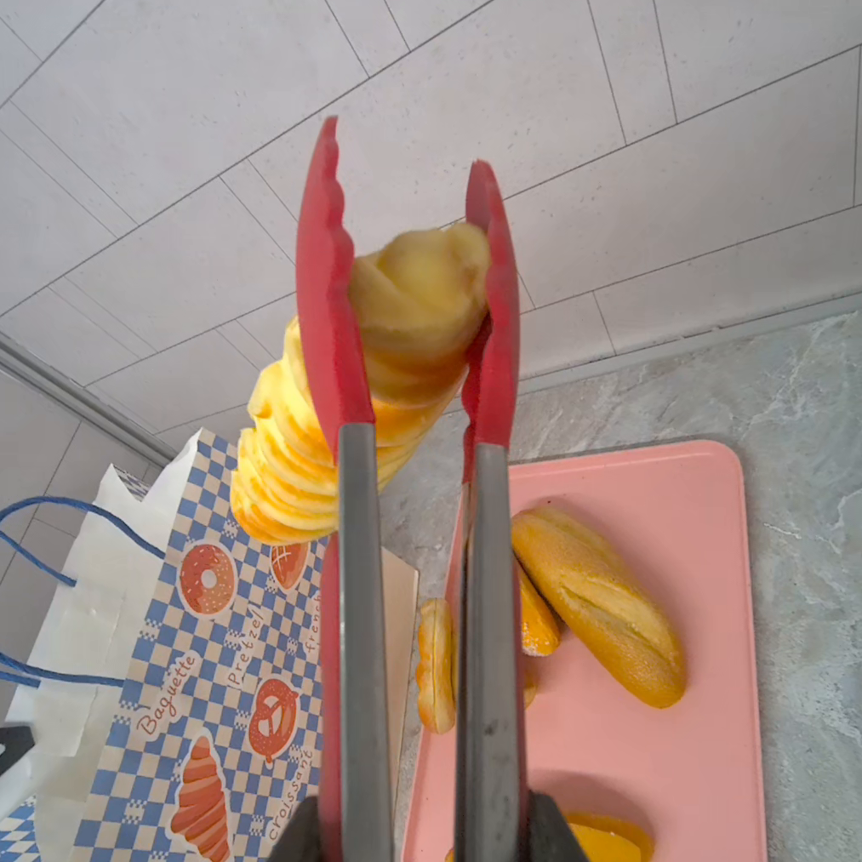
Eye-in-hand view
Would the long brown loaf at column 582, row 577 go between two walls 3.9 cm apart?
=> no
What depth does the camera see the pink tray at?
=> about 41.7 cm
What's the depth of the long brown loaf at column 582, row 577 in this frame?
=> about 45.8 cm
